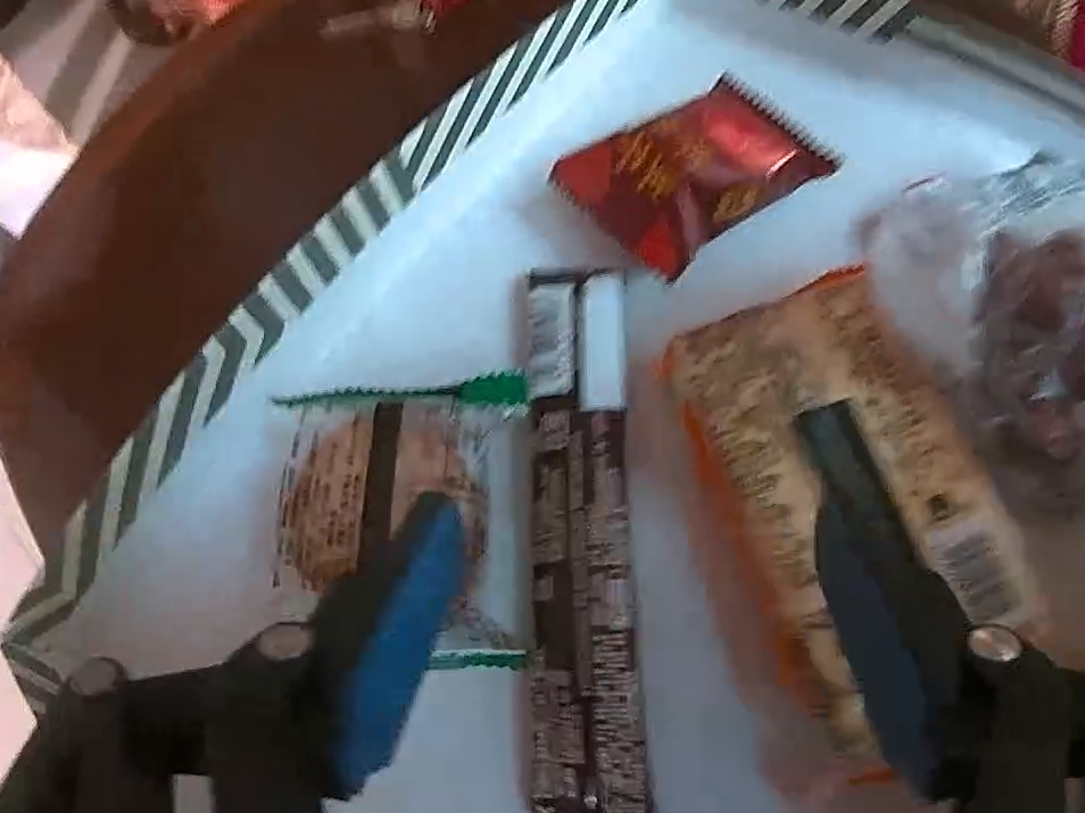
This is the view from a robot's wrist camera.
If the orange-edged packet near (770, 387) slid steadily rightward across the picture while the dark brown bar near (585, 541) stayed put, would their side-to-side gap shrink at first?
No.

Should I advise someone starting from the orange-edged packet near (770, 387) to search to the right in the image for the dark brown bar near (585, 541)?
No.

